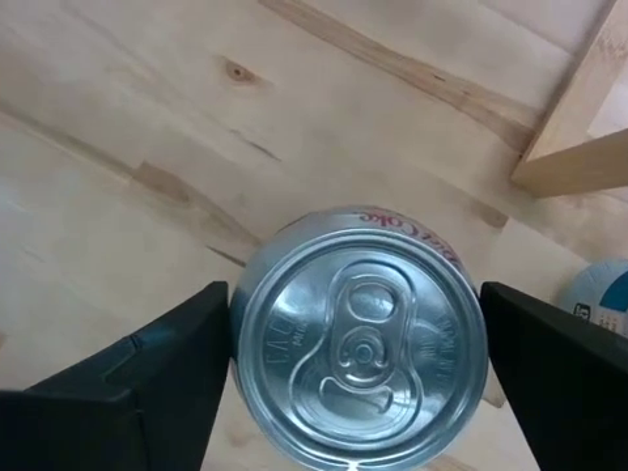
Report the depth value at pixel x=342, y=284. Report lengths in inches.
3.7 in
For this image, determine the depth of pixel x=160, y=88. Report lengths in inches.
7.9 in
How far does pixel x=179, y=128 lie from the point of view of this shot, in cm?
20.2 cm
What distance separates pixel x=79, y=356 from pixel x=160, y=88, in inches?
5.2 in
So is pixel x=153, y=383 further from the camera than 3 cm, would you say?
yes
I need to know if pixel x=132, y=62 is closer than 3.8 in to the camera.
no
